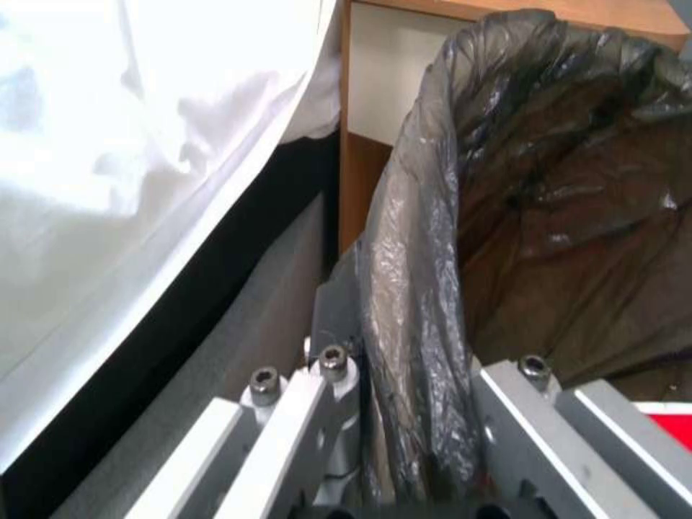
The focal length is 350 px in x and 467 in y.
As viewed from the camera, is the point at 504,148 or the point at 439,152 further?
the point at 504,148

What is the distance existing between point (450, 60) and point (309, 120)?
13.42 inches

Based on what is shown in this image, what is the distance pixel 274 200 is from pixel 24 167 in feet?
1.163

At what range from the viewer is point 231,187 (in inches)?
9.60

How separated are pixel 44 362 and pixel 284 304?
0.354 m

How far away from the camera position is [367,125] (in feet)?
1.735

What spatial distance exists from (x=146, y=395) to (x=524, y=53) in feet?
1.323

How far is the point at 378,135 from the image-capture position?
525 millimetres

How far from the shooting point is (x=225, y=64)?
222 mm

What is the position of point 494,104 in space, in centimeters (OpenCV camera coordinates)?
(6.9, -5.5, 16.5)

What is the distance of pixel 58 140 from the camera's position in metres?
0.170

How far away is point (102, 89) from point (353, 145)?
1.550ft

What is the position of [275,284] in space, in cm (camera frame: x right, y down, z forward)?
(-10.1, 2.4, 51.0)

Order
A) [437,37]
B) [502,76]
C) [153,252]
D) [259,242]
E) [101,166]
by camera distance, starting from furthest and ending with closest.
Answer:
[259,242]
[437,37]
[153,252]
[101,166]
[502,76]

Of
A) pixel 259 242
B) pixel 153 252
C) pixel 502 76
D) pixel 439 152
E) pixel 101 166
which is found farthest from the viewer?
pixel 259 242

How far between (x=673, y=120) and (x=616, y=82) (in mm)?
36

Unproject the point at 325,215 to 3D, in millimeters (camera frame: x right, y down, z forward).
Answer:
(-39, -68, 686)

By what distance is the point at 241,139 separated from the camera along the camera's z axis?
0.240 meters

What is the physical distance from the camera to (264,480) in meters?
0.068

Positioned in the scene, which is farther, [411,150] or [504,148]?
[504,148]

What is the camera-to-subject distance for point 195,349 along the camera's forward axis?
429 millimetres

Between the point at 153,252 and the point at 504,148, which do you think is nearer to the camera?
the point at 504,148

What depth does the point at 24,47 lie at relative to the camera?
15.9cm
